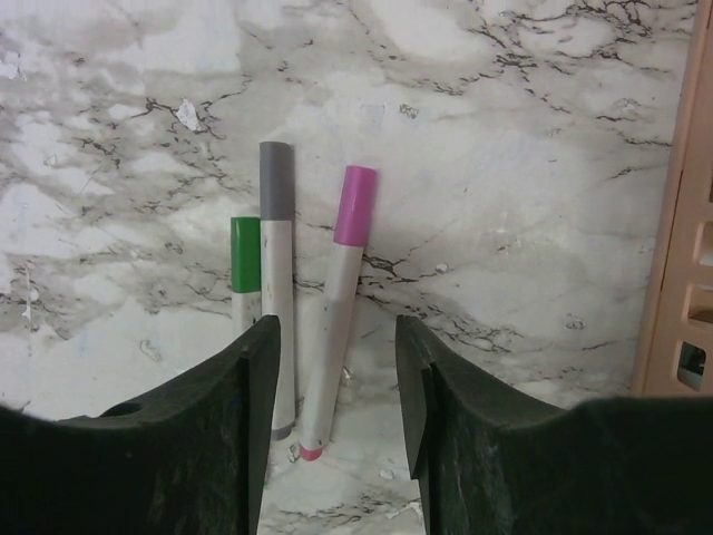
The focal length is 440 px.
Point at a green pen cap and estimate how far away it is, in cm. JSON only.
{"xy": [243, 227], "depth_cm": 17.4}
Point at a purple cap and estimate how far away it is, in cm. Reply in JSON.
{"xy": [360, 178], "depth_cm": 16.7}
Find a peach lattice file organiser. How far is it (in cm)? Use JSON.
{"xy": [674, 350], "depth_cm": 15.4}
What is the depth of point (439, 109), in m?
0.170
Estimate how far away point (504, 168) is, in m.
0.170
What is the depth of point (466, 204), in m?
0.173
